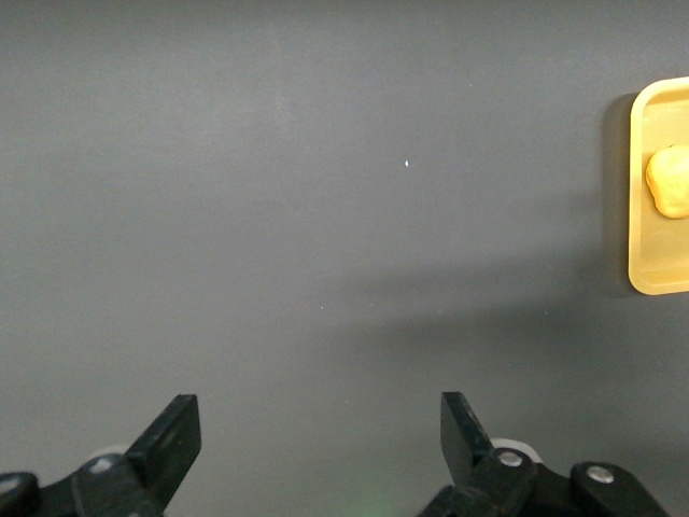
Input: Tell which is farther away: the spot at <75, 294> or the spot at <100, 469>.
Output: spot at <75, 294>
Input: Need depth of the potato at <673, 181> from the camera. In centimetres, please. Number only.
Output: 49.6
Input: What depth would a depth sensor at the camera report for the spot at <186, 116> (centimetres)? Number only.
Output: 51.7
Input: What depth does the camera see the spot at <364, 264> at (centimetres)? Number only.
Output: 55.6
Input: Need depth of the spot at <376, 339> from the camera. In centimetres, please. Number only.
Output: 57.7
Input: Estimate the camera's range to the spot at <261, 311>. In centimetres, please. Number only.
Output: 56.9
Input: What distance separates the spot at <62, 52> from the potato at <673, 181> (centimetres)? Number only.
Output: 75.3
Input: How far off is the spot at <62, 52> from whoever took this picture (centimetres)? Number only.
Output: 50.1
